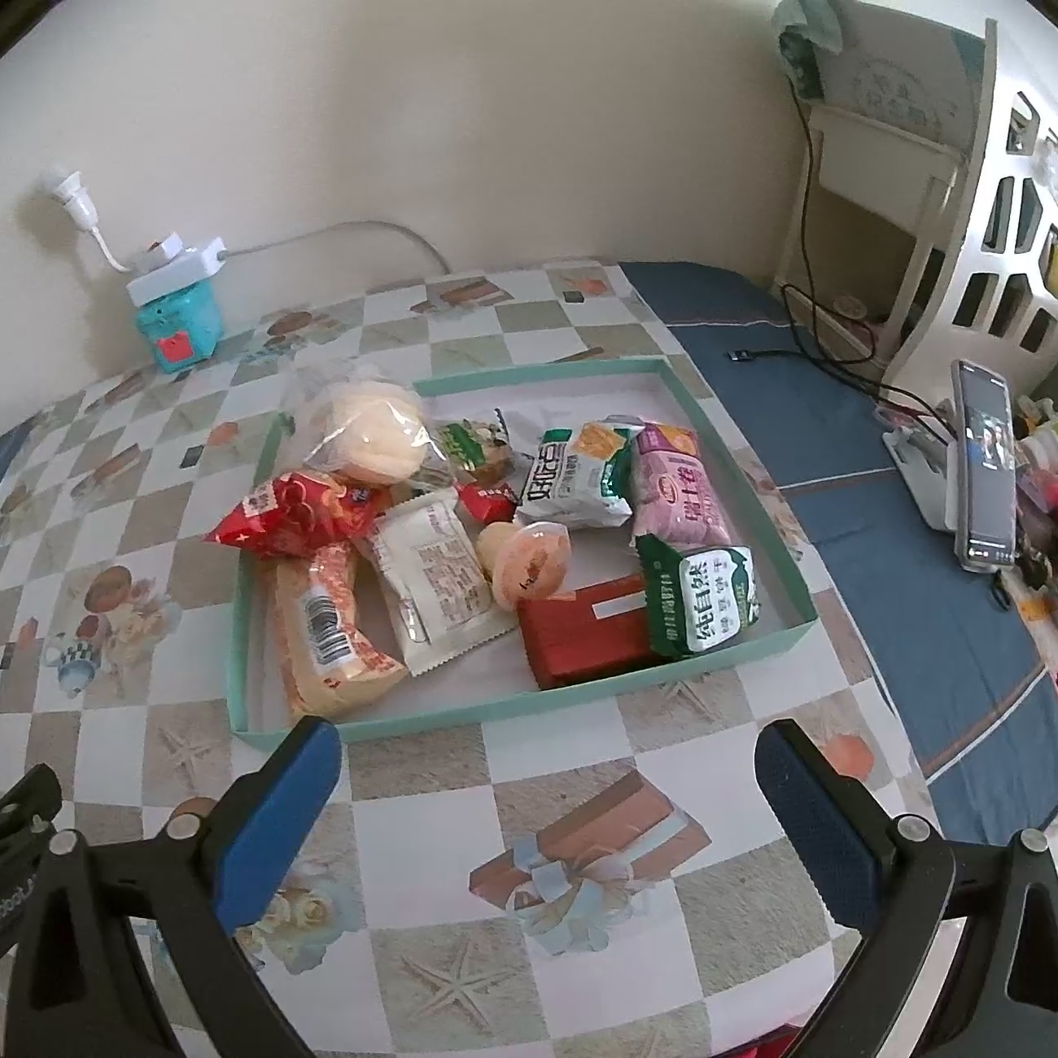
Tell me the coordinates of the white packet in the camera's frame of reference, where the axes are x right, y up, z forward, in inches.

(-2.0, -0.1, 9.3)

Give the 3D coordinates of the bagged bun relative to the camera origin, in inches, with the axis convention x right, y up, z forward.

(-3.3, 2.7, 8.9)

